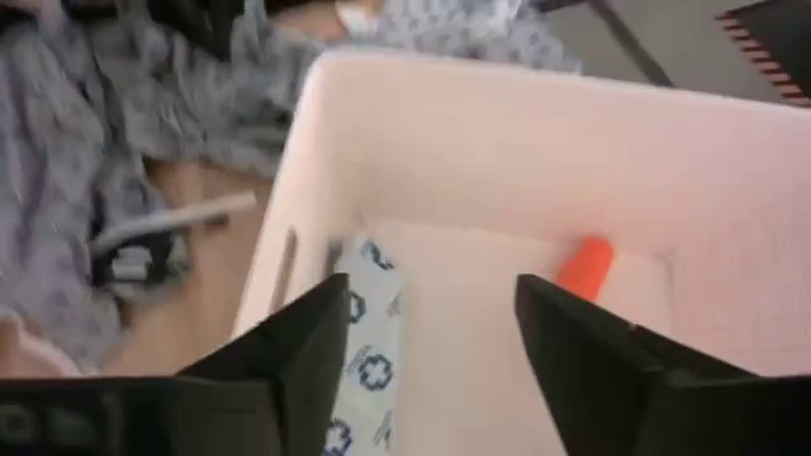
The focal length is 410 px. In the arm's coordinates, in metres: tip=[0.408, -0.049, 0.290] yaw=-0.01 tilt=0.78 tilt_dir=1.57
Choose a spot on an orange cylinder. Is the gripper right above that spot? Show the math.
Orange cylinder: pixel (586, 266)
Spot straight below the gripper: (419, 379)
Error right in the picture ≈ 0.163 m
Error up in the picture ≈ 0.104 m
Picture right, in the arm's axes = (cos(yaw), sin(yaw)) = (cos(-0.01), sin(-0.01)) = (1.000, -0.010)
Picture up, in the arm's axes = (-sin(yaw), cos(yaw)) = (0.010, 1.000)
Move = error right × picture right + error up × picture up = 0.163 × (1.000, -0.010) + 0.104 × (0.010, 1.000) = (0.164, 0.102) m
New position = tip + move = (0.408, -0.049) + (0.164, 0.102) = (0.572, 0.053) m
Distance to move = √(0.164² + 0.102²) = 0.193 m
Lined up (within 0.02 m)? 0.193 ≥ 0.02, so no
